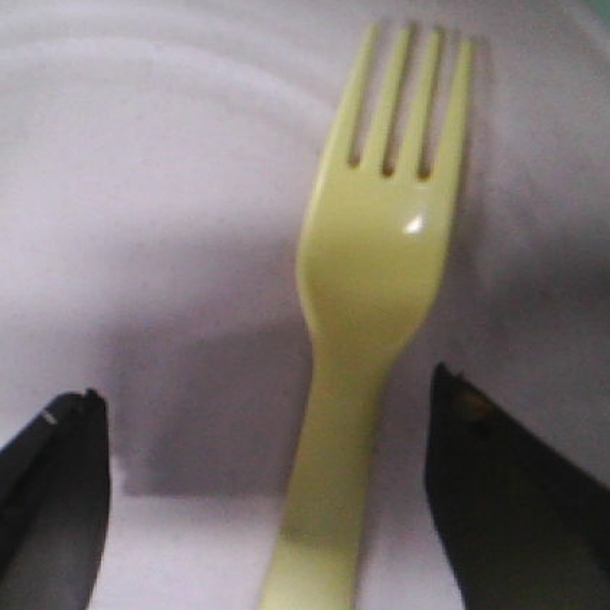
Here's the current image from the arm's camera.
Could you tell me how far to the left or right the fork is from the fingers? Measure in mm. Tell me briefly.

Looks like 19 mm to the right.

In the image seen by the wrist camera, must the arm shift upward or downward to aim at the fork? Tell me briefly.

Should be up.

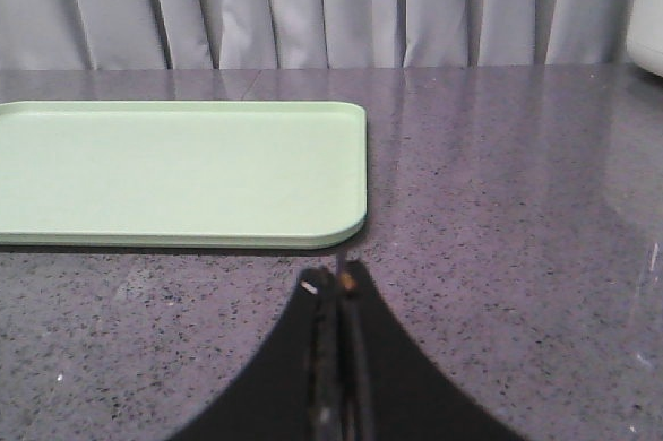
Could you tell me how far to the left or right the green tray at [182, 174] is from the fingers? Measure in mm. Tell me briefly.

Looks like 112 mm to the left.

